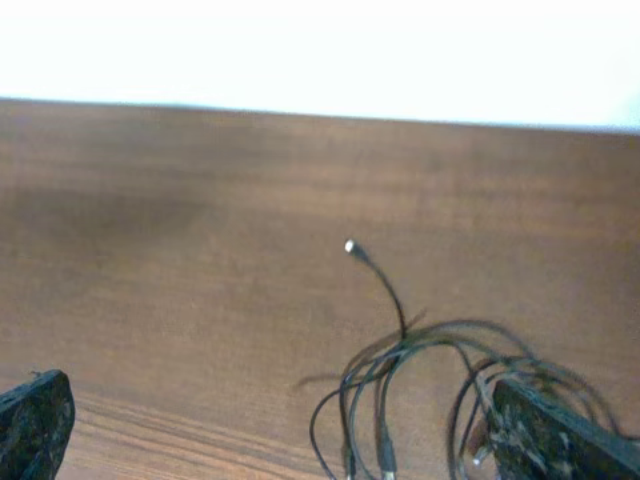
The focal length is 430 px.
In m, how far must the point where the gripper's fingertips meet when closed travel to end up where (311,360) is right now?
0.34

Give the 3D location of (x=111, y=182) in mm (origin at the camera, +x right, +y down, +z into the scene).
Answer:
(-268, -74, 533)

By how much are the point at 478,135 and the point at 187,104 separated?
381 mm

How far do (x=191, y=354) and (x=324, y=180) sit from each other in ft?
0.81

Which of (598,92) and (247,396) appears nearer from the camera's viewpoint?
(247,396)

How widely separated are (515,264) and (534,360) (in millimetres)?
98

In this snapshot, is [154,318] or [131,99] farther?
[131,99]

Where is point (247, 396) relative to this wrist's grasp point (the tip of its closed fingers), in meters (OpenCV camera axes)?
(-0.063, 0.117, 0.319)

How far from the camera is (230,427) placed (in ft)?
1.32

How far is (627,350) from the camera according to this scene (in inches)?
16.69

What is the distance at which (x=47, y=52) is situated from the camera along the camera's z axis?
1.717 feet

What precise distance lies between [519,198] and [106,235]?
1.574ft

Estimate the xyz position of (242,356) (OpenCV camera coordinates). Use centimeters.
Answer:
(-7.9, 11.7, 43.1)

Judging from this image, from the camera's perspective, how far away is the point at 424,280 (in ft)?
1.51

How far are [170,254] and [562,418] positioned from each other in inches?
18.16

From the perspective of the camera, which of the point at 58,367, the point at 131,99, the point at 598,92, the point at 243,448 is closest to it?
the point at 243,448

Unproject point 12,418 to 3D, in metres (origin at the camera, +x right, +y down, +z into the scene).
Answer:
(-0.053, 0.031, 0.070)

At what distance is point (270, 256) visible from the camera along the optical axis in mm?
479

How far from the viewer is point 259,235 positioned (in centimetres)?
49.2

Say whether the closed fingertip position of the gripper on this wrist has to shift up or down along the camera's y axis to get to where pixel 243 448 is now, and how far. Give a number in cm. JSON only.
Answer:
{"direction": "down", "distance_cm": 15.8}

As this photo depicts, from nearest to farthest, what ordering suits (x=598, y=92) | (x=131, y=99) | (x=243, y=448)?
(x=243, y=448) < (x=598, y=92) < (x=131, y=99)

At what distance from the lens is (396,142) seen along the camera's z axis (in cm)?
54.1

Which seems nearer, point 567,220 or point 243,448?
point 243,448

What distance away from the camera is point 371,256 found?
1.559 ft

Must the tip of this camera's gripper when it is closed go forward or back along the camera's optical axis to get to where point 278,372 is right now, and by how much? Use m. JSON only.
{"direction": "forward", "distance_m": 0.329}

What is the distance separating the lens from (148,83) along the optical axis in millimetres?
554

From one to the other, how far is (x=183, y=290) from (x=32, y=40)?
0.37 metres
